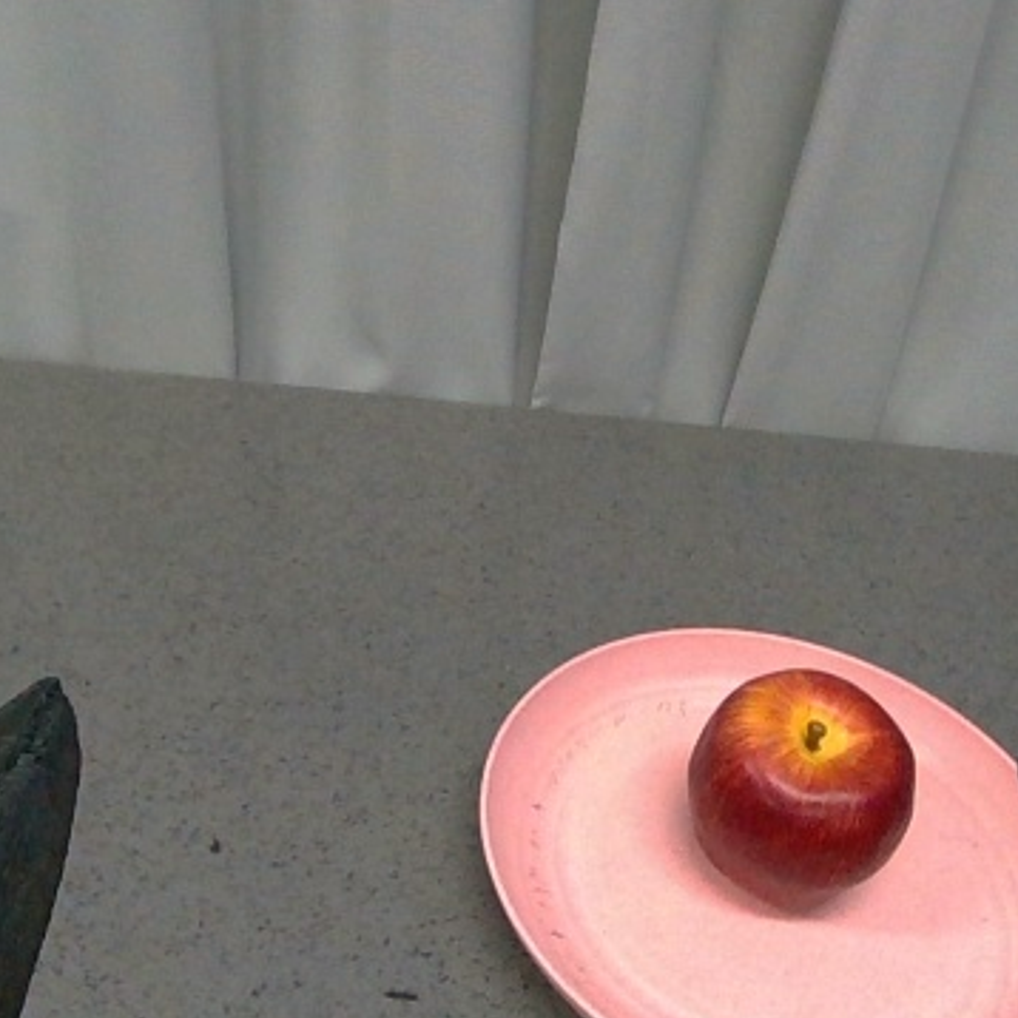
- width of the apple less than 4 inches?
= yes
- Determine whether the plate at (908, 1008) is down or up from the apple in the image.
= down
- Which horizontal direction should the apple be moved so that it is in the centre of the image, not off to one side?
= left
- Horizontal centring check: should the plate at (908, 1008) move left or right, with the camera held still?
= left
